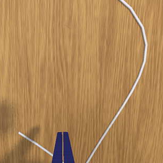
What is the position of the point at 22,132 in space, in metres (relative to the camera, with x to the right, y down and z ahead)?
(-0.083, 0.072, 0.273)

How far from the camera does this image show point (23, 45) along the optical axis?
0.244 meters

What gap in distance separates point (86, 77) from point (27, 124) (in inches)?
4.07

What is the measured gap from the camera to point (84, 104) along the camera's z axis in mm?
276

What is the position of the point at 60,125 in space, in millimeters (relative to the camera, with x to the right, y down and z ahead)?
(-30, 62, 279)

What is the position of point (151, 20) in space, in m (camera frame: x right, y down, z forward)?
(0.088, -0.078, 0.261)

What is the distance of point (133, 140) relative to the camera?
301 mm

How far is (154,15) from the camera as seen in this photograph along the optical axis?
26.0cm

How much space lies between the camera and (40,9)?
0.237m

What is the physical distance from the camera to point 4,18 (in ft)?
0.765

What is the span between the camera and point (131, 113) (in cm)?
29.0

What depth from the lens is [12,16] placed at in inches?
9.22

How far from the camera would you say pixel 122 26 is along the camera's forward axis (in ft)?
0.846
